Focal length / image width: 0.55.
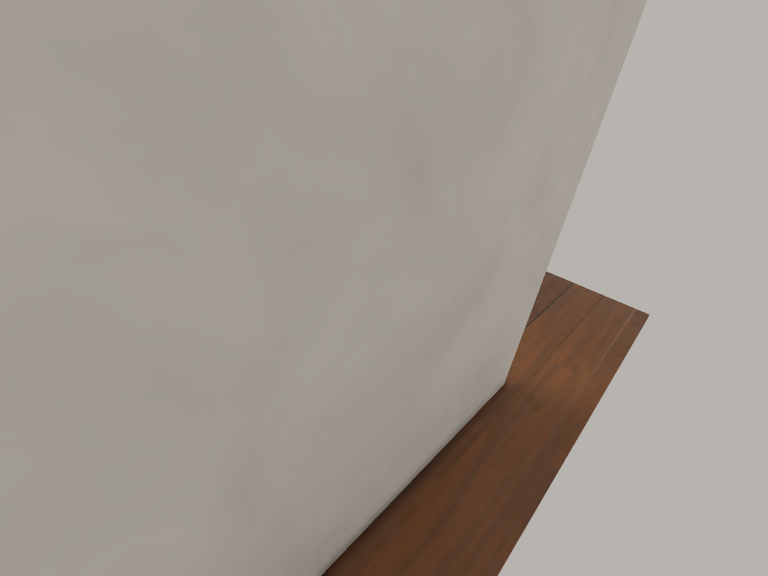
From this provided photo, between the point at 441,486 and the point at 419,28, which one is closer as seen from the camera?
the point at 419,28

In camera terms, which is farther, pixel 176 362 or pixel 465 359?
pixel 465 359

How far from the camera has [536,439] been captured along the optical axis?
46.39 inches

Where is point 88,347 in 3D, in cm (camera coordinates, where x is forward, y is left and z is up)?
(28.2, 19.4, -3.9)

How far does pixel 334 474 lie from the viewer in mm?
664

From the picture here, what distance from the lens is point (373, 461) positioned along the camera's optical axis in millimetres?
768

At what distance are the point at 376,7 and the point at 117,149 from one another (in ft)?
0.753

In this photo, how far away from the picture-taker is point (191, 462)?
40.5 cm

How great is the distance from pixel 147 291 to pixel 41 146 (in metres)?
0.109

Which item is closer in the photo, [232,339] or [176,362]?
[176,362]

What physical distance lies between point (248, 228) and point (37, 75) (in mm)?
157

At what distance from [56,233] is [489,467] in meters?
1.062

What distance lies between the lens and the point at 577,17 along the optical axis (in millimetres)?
640

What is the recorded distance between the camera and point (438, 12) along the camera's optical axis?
1.325 feet

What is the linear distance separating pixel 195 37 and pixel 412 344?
1.688 ft

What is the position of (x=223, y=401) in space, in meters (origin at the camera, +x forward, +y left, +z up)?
(0.403, 0.150, -0.106)

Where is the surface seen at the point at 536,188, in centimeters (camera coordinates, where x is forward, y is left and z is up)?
(81.9, -29.0, 18.9)

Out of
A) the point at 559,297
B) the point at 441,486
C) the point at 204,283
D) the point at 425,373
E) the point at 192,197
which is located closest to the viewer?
the point at 192,197

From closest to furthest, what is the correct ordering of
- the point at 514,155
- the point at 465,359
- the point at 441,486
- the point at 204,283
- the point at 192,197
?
the point at 192,197 → the point at 204,283 → the point at 514,155 → the point at 465,359 → the point at 441,486

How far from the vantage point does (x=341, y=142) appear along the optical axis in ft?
1.243

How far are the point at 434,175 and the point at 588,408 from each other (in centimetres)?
109.9

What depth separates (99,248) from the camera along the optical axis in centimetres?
26.2

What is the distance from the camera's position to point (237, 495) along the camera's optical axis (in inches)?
19.15
